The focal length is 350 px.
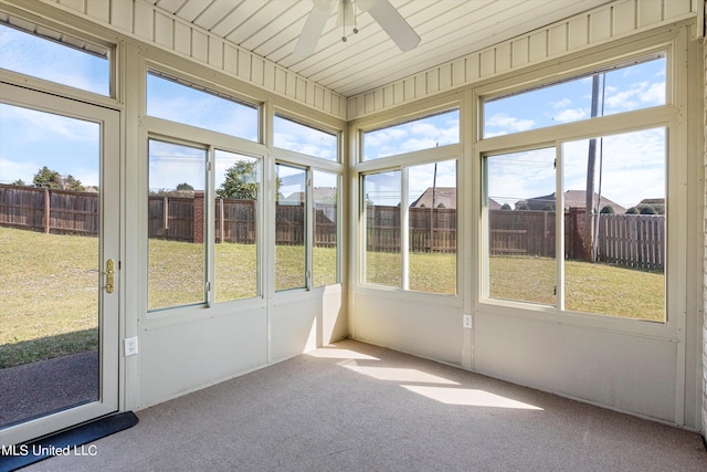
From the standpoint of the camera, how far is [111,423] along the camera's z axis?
89.7 inches

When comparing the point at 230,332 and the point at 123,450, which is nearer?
the point at 123,450

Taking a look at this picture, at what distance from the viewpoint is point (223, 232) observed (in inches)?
119

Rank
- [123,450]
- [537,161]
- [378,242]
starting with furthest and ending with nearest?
[378,242], [537,161], [123,450]

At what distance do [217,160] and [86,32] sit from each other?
1.13 meters

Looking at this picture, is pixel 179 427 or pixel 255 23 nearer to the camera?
pixel 179 427

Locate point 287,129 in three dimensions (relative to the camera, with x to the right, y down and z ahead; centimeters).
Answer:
(-67, -109, 360)

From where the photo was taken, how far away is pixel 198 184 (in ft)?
9.45

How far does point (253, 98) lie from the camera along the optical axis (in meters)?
3.24

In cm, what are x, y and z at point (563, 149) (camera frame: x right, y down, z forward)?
(167, -68, 279)

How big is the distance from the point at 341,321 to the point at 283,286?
99 centimetres

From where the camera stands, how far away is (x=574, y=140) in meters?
2.72

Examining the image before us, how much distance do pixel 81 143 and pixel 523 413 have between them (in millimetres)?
3507

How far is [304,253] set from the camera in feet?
12.4

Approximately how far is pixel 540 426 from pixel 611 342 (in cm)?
82

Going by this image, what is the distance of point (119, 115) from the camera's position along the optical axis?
7.93 feet

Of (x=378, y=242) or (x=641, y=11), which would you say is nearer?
(x=641, y=11)

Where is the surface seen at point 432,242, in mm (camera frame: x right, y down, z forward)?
(808, 68, 3600)

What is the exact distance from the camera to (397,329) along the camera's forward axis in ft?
12.5

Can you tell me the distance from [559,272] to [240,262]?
2.69m

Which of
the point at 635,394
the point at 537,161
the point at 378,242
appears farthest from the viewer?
the point at 378,242

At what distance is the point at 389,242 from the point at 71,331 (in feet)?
9.33

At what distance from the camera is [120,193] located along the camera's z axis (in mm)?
2412
